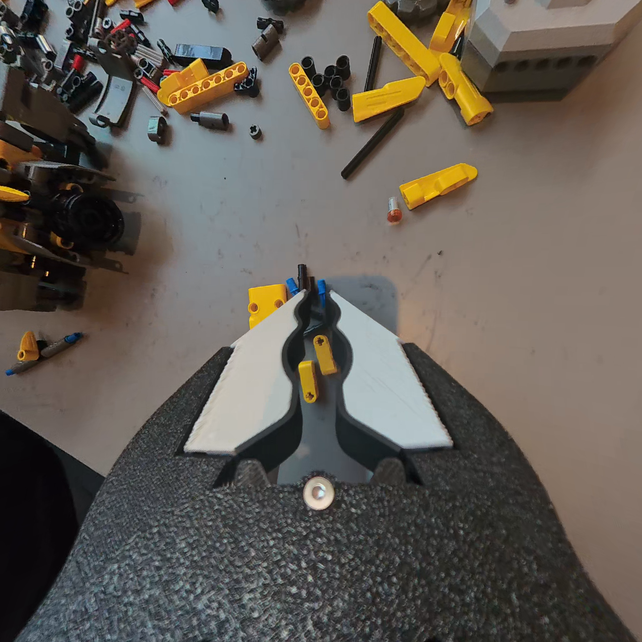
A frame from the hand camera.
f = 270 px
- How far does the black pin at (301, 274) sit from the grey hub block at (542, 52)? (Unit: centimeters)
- Roughly 14.2 cm.
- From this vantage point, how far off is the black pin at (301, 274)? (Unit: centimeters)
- Roughly 15.8 cm.
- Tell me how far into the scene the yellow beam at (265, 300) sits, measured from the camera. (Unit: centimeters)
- Roughly 16.0 cm.
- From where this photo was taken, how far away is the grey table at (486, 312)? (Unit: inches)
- Roughly 5.6 in.
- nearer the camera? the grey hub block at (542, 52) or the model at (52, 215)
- The grey hub block.
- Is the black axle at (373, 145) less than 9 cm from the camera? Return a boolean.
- False
